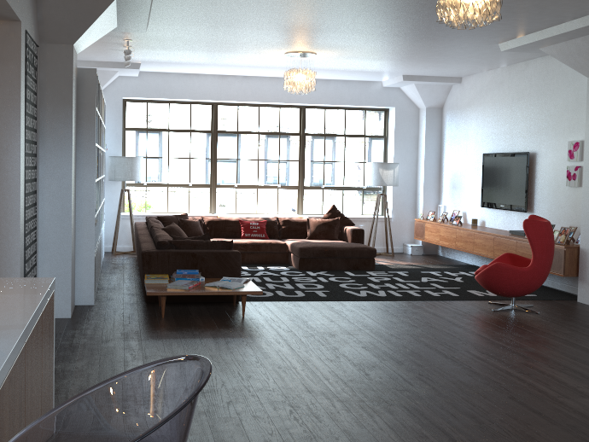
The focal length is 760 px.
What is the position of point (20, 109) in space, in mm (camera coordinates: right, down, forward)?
(-2063, -838, 5576)

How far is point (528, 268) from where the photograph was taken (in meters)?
7.90

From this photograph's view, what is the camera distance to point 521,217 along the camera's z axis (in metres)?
10.7

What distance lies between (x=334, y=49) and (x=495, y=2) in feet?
15.7

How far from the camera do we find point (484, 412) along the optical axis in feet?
15.3

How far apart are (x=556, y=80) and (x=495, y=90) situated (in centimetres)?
161

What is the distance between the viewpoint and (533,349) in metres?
6.39

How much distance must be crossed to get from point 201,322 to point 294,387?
85.9 inches

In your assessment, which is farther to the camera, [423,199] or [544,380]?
[423,199]

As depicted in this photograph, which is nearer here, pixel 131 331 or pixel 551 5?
pixel 131 331

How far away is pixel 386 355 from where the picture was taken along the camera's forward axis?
6.00 meters

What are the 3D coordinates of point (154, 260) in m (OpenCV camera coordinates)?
(-1.46, 0.41, 7.84)

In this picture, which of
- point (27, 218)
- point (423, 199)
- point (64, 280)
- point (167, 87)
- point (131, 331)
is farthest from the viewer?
point (423, 199)

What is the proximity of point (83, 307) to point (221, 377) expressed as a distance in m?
2.85

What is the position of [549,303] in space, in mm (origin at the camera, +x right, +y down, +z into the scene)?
(2849, 922, 8678)

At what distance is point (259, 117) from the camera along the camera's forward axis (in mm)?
13181

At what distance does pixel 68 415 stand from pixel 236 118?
1154 centimetres

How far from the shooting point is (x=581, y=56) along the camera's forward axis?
27.7 feet

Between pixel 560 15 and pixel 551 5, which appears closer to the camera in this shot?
pixel 551 5

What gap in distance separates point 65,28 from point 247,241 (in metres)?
5.23

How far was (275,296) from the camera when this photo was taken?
335 inches

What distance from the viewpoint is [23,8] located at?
5638 mm

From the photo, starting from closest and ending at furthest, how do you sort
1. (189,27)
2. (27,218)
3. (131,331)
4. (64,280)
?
(27,218) < (131,331) < (64,280) < (189,27)
